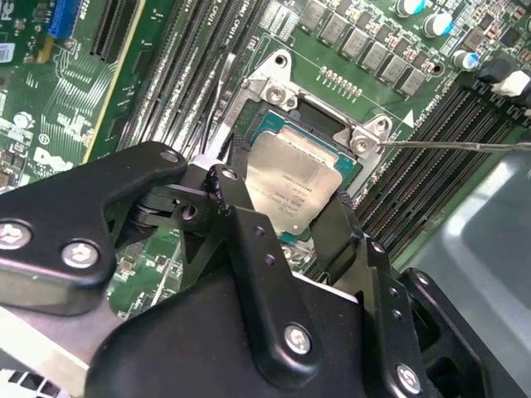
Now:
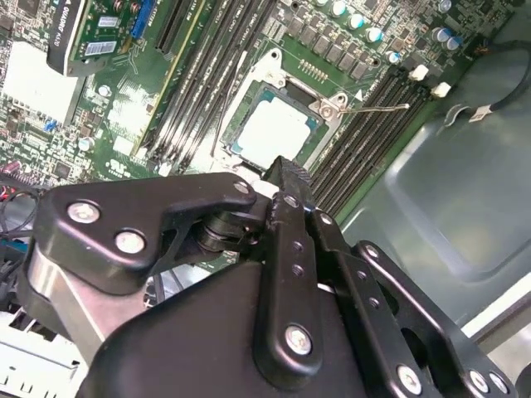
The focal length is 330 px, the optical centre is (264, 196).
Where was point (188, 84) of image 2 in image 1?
[149, 109]
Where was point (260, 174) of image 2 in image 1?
hidden
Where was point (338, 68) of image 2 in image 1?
[378, 79]
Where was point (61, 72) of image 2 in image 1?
out of view
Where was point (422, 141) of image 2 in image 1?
[503, 182]
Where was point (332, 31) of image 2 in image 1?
[371, 20]
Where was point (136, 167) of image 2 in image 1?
hidden
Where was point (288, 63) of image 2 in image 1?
[301, 72]
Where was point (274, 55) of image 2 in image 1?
[279, 60]
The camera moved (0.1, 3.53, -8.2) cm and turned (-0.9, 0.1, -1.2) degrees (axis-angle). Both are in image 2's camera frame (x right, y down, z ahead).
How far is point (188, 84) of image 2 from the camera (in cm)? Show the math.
Match in image 1: (149, 109)
Lens distortion: small
Without the rotation = (149, 109) rotated by (0.9, -0.1, 1.2) degrees = (150, 101)
Shift in x = 150 - 188 = -38 px
Pixels from centre = 150 - 264 = -114 px
Depth = (focal length · move right - pixels from centre · move ahead) / shift = (330 · 0.1 - (-114) · (-8.2)) / (-38) = (33 - 934.8) / (-38) = -901.8 / (-38) = 23.7 cm
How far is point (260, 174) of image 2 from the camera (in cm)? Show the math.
Match in image 1: hidden, so can't triangulate
Depth by eye ≈ 26.1 cm
